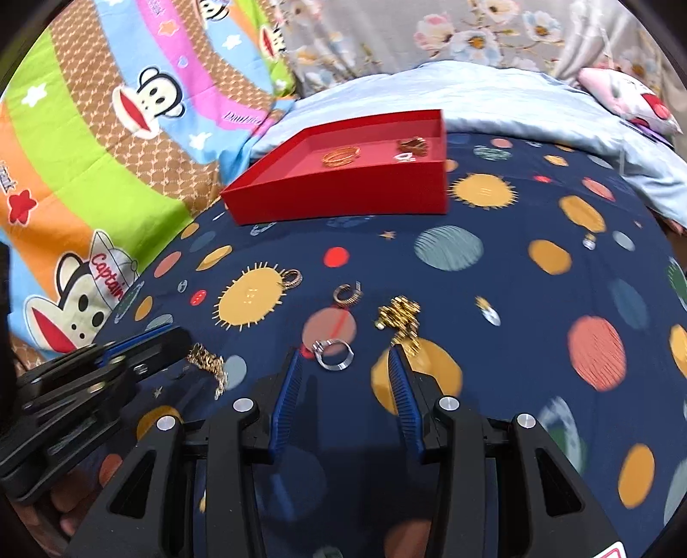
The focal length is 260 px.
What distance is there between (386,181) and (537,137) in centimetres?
31.9

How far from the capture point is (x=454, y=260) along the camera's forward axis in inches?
6.91

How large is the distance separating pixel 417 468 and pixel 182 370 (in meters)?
0.178

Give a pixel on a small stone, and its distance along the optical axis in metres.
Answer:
[333,354], 0.154 metres

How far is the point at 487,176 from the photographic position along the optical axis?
0.788 ft

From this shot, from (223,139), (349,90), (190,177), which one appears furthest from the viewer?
(349,90)

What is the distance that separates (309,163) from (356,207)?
0.212 m

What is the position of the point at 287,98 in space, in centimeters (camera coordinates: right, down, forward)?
(-19.9, -66.7, 74.0)

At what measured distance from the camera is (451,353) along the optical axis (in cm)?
13.2

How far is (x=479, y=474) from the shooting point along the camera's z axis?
1.86 inches

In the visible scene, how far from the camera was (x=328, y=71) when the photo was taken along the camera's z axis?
35.98 inches

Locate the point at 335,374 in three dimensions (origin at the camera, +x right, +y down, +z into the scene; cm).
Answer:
(-0.5, 4.8, 14.4)

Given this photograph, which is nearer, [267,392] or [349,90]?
[267,392]

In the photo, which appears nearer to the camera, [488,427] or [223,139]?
[488,427]

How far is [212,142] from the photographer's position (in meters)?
0.473

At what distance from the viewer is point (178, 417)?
145mm

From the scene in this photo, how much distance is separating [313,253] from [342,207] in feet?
0.177

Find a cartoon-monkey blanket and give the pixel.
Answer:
(129,128)

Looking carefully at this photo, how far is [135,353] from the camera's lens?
3.85 inches
